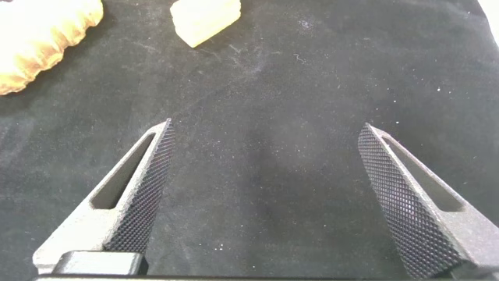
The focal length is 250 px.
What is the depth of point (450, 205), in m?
0.083
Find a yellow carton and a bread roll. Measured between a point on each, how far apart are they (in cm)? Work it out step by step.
Yellow carton: at (204, 18), depth ≈ 22.4 cm
Bread roll: at (43, 39), depth ≈ 21.9 cm
Offset in the image plane ≈ 14.2 cm
Depth offset = 22.4 - 21.9 = 0.5 cm
Straight-line distance = sqrt(offset in the image plane^2 + depth offset^2) = sqrt(14.2^2 + 0.5^2) = 14.2 cm
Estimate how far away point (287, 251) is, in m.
0.175
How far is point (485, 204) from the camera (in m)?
0.184
